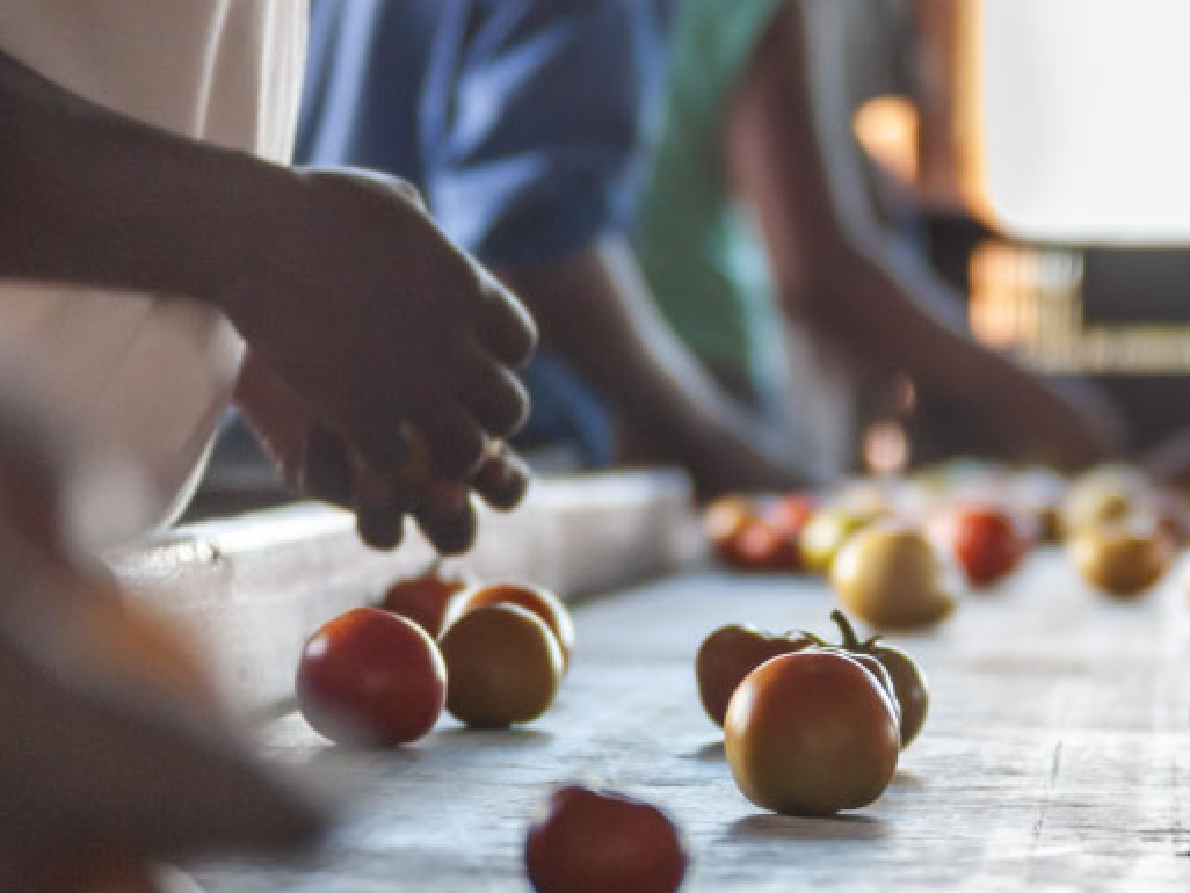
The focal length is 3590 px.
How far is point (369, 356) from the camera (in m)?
1.194
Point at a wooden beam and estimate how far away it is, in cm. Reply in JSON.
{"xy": [337, 569], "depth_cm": 145.0}
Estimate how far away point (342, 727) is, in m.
1.222
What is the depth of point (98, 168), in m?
1.164
